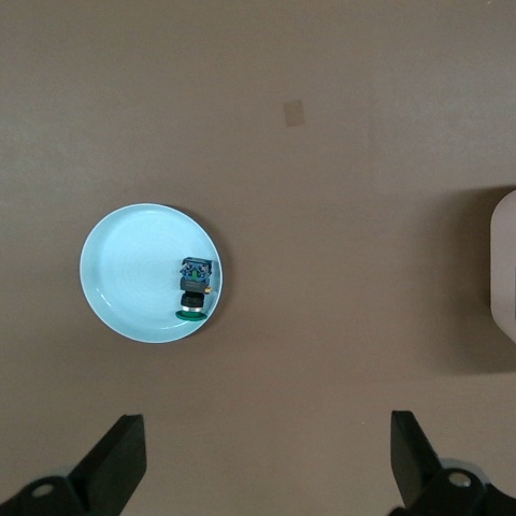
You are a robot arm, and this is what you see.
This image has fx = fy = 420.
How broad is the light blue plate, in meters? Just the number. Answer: 0.183
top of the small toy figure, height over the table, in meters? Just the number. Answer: 0.029
